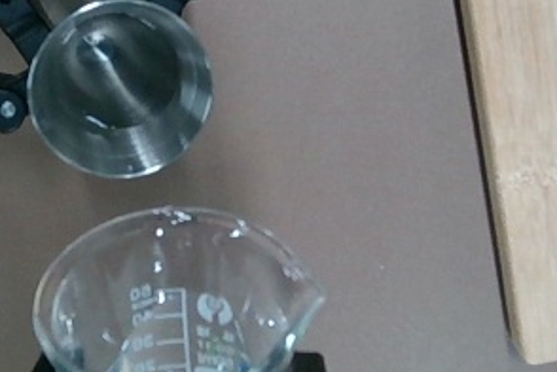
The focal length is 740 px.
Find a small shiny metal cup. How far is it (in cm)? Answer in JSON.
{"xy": [122, 74], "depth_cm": 17.4}
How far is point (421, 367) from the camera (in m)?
0.357
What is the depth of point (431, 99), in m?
0.327
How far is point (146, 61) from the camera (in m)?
0.173
